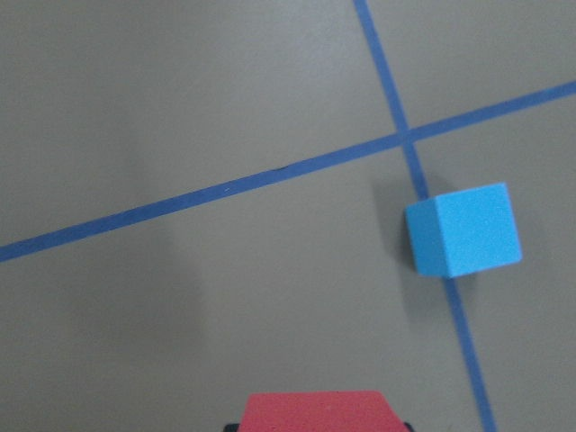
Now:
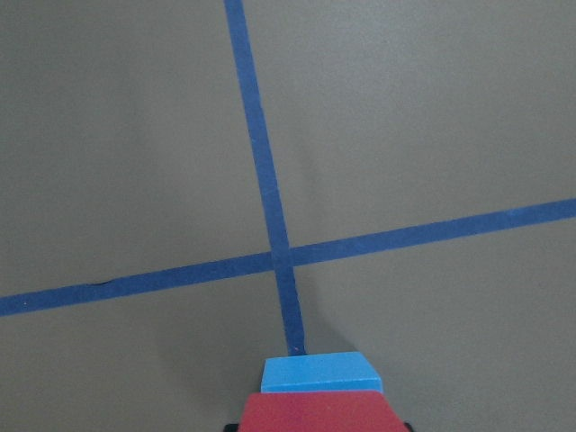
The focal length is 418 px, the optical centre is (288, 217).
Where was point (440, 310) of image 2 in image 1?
[512, 159]
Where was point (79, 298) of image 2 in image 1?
[267, 181]
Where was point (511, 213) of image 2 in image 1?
[546, 92]
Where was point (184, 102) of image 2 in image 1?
[318, 35]
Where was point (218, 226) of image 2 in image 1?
[357, 119]
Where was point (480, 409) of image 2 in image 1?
[546, 221]
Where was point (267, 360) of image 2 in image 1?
[408, 205]
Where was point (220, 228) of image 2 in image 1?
[358, 121]
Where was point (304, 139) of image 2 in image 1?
[406, 54]
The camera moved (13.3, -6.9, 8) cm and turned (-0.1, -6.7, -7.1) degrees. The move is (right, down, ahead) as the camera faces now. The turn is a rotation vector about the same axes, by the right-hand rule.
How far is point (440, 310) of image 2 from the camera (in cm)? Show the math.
In image 1: (512, 159)
Lens distortion: small
Without the rotation = (512, 159) rotated by (0.1, 6.7, 7.1) degrees = (586, 187)
Parallax in x = 586 - 440 = 146 px
Pixels from centre = 586 - 288 = 298 px
Depth = (focal length * move right - pixels from centre * move ahead) / parallax = (418 * 13.3 - 298 * 8) / 146 = (5559.4 - 2384) / 146 = 3175.4 / 146 = 21.7 cm
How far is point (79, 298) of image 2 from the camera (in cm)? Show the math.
In image 1: (267, 181)
Lens distortion: small
Without the rotation = (267, 181) rotated by (0.1, 6.7, 7.1) degrees = (320, 181)
Parallax in x = 320 - 79 = 241 px
Pixels from centre = 320 - 288 = 32 px
Depth = (focal length * move right - pixels from centre * move ahead) / parallax = (418 * 13.3 - 32 * 8) / 241 = (5559.4 - 256) / 241 = 5303.4 / 241 = 22.0 cm
